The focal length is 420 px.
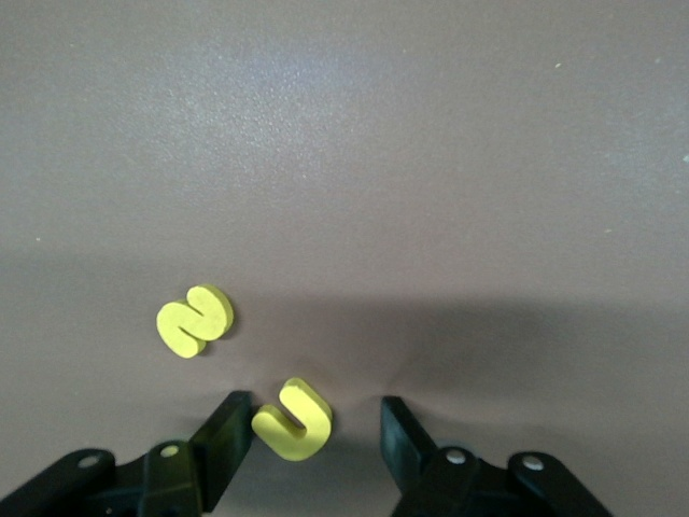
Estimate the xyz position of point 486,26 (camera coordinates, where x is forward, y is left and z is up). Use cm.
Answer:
(13.7, -4.6, 7.8)

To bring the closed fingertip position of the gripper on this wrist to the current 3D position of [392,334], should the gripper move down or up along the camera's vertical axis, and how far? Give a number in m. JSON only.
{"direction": "up", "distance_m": 0.033}

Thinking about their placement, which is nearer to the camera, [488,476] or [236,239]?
[488,476]

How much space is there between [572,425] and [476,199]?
8.8cm

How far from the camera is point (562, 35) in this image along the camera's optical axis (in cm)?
13.6

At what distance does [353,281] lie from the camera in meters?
0.147

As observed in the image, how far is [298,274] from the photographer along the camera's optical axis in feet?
0.485

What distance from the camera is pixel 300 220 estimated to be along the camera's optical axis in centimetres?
14.6

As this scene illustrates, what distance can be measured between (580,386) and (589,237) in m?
0.053

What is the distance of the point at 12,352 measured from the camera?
0.156 m

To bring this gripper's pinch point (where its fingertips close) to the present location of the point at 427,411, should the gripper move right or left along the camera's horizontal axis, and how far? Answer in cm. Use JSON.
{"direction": "right", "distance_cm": 4.0}

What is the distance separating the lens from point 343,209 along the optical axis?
0.476 ft

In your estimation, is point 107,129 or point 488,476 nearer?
point 488,476

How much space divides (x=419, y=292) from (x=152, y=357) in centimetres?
10.1

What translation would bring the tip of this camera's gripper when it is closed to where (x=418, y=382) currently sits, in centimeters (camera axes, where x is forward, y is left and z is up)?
(-1.5, -3.6, 1.6)

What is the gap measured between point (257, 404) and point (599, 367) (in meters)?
0.123

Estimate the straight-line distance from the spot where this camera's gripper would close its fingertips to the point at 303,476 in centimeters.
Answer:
2.4

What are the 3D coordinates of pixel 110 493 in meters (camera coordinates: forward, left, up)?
(0.100, 0.058, -0.057)

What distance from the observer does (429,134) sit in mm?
141

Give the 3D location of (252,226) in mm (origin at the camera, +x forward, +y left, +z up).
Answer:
(147, 33, 12)

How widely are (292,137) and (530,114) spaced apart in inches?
3.18

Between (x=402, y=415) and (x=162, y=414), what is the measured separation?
0.090 metres

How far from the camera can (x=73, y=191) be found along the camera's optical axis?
14.9cm

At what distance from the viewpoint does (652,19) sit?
13.4 centimetres

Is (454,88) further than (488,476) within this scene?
Yes
